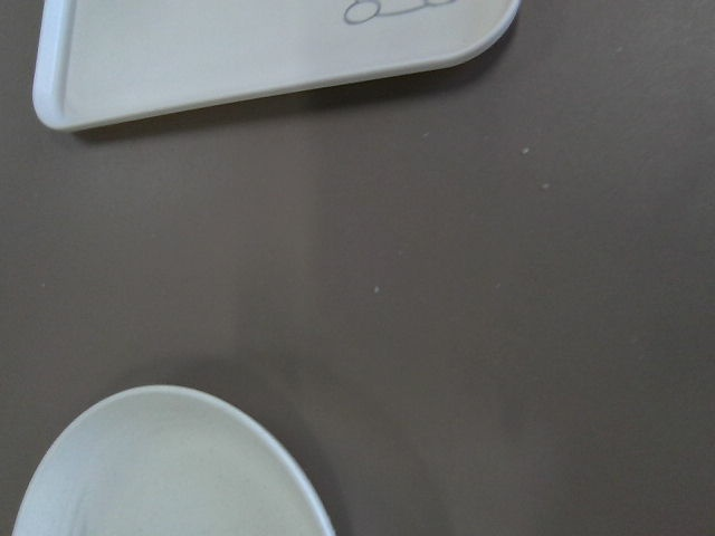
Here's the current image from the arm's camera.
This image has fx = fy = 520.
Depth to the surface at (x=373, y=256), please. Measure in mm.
Around 245 millimeters.
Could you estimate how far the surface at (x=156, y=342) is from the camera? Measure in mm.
That's 286 millimeters.
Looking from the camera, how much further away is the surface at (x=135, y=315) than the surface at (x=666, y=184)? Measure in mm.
That's about 92 millimeters.
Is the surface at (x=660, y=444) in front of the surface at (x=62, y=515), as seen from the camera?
yes
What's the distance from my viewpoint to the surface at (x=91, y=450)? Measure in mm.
270 millimeters, roughly.
